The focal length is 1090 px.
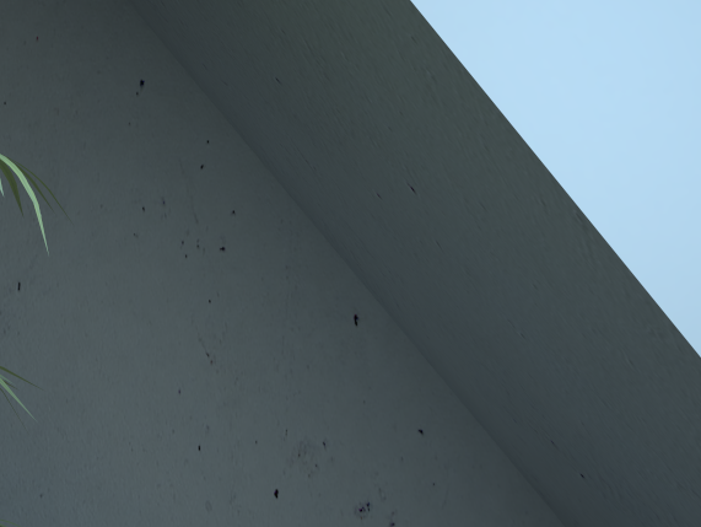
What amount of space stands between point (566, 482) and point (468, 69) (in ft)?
3.55

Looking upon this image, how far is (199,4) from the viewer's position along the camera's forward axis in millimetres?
1659

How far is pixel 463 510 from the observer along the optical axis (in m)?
2.18

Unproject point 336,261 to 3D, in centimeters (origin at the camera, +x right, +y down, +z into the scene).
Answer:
(-3, 0, 214)

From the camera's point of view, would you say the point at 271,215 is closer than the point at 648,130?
No

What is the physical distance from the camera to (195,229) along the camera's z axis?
2.09 m

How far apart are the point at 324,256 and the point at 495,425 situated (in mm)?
458

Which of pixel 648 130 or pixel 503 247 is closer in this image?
pixel 648 130

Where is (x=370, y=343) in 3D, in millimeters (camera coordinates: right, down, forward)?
(38, 157, 2152)

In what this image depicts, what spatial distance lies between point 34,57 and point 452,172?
1.09m

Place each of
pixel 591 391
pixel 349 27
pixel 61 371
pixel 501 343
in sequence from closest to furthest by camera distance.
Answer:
pixel 349 27
pixel 591 391
pixel 501 343
pixel 61 371

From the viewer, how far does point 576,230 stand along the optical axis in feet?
3.60

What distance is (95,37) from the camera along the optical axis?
2.06m

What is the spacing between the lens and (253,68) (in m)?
1.67

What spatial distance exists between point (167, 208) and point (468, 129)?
1054 millimetres

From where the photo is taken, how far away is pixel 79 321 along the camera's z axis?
6.68 feet

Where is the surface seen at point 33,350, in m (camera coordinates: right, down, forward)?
(-0.60, 0.16, 2.02)

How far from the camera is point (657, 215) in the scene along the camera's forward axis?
3.50 ft

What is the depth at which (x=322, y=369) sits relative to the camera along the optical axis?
2130 mm

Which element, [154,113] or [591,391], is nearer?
[591,391]

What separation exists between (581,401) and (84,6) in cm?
120

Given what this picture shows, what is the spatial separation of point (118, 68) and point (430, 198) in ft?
2.98

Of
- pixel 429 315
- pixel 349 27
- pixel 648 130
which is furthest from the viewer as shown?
pixel 429 315
